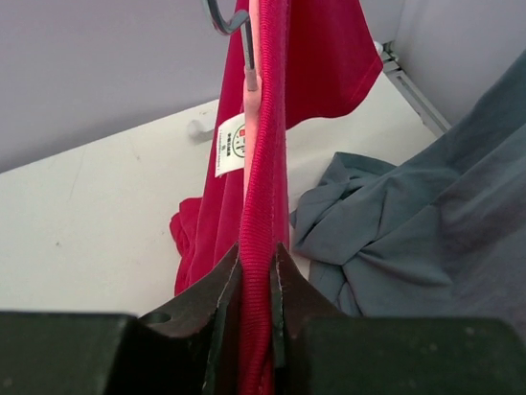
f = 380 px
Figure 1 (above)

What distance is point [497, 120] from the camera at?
39.9 cm
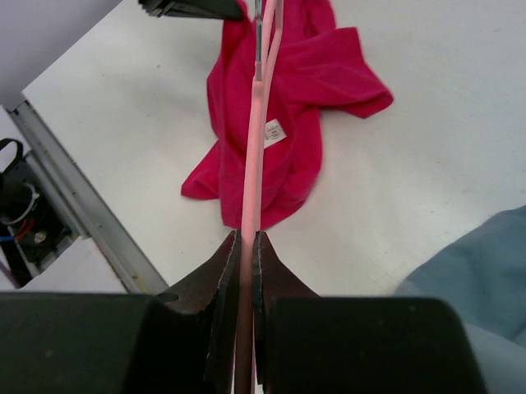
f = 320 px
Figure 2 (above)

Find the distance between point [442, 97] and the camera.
36.6 cm
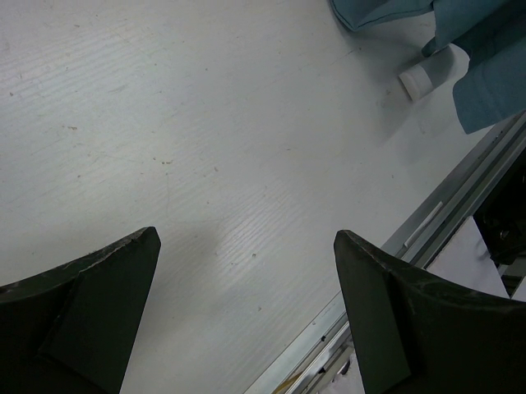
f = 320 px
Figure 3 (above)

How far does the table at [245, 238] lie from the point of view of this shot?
22.7 cm
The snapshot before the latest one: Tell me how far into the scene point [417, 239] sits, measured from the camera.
31.3 cm
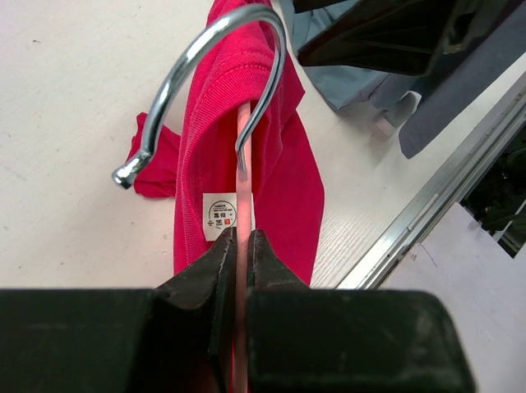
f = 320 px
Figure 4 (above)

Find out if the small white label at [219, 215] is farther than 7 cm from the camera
yep
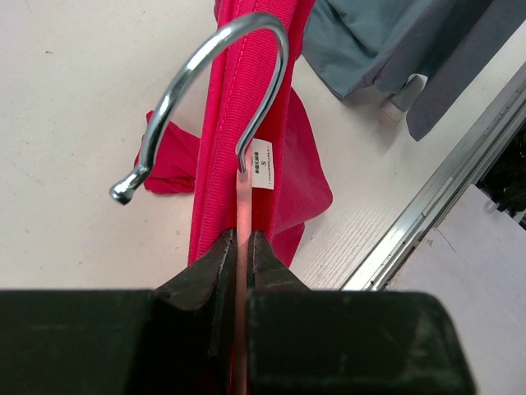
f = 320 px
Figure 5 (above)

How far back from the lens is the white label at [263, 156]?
15.1 cm
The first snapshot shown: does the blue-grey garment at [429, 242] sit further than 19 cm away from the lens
yep
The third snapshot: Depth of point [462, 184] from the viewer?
33.8 cm
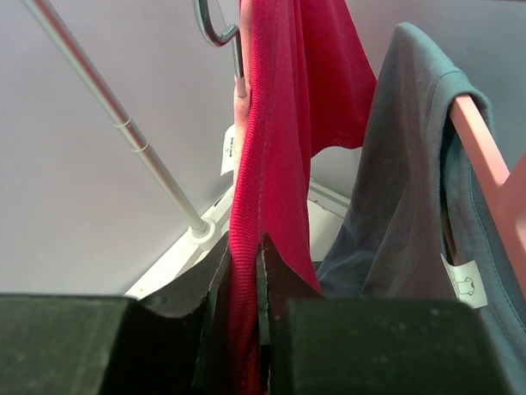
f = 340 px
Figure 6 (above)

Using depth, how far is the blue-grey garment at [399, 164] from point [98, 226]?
45.6 cm
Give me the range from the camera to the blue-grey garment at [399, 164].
33.5 cm
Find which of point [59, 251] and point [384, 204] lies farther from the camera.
point [59, 251]
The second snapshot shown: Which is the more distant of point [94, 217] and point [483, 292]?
point [94, 217]
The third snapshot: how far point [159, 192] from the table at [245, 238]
6.6 cm
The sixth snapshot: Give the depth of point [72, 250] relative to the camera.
52.1 cm
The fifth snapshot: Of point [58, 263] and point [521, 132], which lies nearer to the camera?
point [58, 263]
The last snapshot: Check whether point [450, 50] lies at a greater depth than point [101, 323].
yep
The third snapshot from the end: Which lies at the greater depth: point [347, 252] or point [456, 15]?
point [347, 252]
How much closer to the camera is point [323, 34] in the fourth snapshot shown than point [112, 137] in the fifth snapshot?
25.8 cm
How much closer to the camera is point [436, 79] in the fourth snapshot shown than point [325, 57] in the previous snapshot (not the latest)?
11.6 cm
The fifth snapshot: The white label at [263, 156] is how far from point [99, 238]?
34.1 cm
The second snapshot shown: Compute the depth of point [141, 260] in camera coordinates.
40.3 cm
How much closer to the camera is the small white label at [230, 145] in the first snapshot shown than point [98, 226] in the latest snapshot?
37.0 cm
